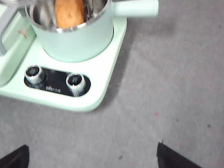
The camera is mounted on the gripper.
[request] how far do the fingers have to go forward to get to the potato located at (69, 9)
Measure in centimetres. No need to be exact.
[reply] 31
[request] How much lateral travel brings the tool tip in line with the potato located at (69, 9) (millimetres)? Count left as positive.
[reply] 42
